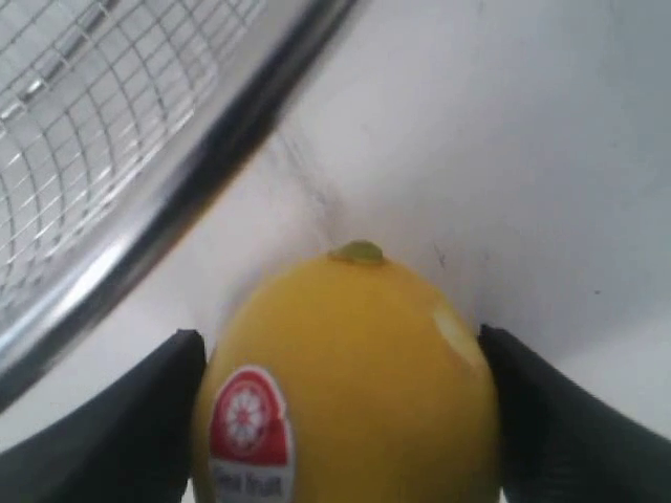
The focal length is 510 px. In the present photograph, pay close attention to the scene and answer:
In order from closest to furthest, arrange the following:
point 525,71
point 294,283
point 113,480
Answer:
point 113,480 → point 294,283 → point 525,71

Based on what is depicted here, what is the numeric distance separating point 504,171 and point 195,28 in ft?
0.251

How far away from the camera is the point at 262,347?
9.0 cm

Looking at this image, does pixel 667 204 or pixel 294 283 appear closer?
pixel 294 283

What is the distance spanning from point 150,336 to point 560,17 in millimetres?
124

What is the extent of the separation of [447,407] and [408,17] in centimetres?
8.4

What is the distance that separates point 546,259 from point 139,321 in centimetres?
10.2

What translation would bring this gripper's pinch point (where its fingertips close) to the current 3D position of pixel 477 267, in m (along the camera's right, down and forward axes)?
(0.033, -0.022, 0.006)

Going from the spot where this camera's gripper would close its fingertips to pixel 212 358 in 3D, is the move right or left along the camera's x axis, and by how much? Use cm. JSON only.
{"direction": "left", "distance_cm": 2.5}

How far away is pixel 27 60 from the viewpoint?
112mm

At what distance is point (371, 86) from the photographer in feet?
0.395

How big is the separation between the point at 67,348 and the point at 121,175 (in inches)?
1.82

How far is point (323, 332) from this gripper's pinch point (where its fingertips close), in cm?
3.5

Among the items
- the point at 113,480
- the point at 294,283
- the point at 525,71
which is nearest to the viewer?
the point at 113,480

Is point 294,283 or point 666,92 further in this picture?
point 666,92

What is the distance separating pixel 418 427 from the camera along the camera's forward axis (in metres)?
0.083

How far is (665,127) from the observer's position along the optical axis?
0.394 feet

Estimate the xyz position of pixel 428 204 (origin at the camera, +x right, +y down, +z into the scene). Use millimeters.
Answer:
(23, -6, 124)

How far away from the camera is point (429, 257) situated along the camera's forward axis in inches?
4.91

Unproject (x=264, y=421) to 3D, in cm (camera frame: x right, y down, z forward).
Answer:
(-1.1, 3.1, 8.4)

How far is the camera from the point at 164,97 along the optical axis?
0.369ft

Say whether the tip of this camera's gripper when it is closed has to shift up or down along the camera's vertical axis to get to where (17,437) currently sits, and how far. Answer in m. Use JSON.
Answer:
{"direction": "down", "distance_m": 0.023}

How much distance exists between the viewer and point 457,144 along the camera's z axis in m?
0.122

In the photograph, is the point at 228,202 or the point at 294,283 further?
the point at 228,202

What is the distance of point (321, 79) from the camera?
0.389 ft

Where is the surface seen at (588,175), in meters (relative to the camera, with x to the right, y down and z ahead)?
(0.060, -0.012, 0.122)
